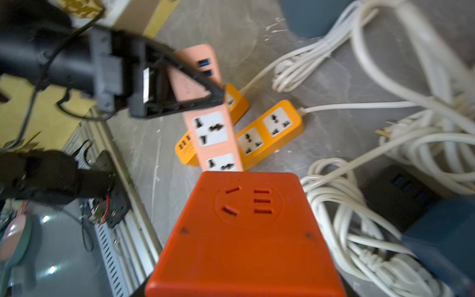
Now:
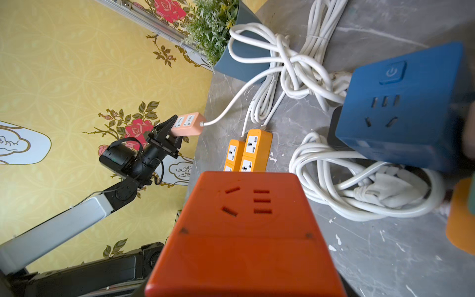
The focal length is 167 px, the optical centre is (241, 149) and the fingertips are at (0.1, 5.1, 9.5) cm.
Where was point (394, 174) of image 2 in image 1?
[415, 269]
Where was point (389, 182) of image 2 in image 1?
[412, 277]
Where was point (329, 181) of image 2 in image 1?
[346, 231]
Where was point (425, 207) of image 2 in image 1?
out of view
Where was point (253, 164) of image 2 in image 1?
[265, 147]
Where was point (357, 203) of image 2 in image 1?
[357, 261]
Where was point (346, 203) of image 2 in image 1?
[348, 256]
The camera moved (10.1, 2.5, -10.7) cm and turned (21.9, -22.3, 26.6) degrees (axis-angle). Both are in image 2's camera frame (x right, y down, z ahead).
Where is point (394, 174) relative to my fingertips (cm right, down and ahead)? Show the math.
Match in image 1: (415, 269)
Lens distortion: small
Corrected for the turn = (415, 269) rotated by (-21.9, 22.3, -26.6) degrees = (1239, 367)
Shift in x = 1239 - 394 = 845 px
Pixels from centre = 1239 - 241 = 998 px
Depth = (focal length * move right - pixels from centre * move ahead) / shift = (167 * 10.1 - 998 * (-10.7)) / 845 = (1686.7 - (-10678.6)) / 845 = 12365.3 / 845 = 14.6 cm
Right of the camera = (x - centre x) * depth / focal length = (394 - 241) * 14.6 / 167 = 13.4 cm
Down from the camera = (y - centre y) * depth / focal length = (174 - 149) * 14.6 / 167 = 2.2 cm
From the fingertips = (right, down, depth) - fingertips = (13.4, 2.2, 14.6) - (0.1, 5.1, 9.5) = (13.3, -2.9, 5.1) cm
Is that point where the fingertips would close? no
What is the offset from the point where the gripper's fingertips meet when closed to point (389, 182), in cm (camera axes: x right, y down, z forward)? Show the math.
Match in image 1: (412, 277)
Lens distortion: small
Corrected for the turn = (412, 277) rotated by (-21.9, 22.3, -26.6) degrees = (1306, 415)
Shift in x = 1306 - 389 = 917 px
Pixels from centre = 1306 - 241 = 1065 px
Depth = (focal length * move right - pixels from centre * move ahead) / shift = (167 * 10.1 - 1065 * (-10.7)) / 917 = (1686.7 - (-11395.5)) / 917 = 13082.2 / 917 = 14.3 cm
Right of the camera = (x - centre x) * depth / focal length = (389 - 241) * 14.3 / 167 = 12.7 cm
Down from the camera = (y - centre y) * depth / focal length = (182 - 149) * 14.3 / 167 = 2.8 cm
From the fingertips = (right, down, depth) - fingertips = (12.7, 2.8, 14.3) - (0.1, 5.1, 9.5) = (12.6, -2.3, 4.8) cm
Is that point where the fingertips would close? no
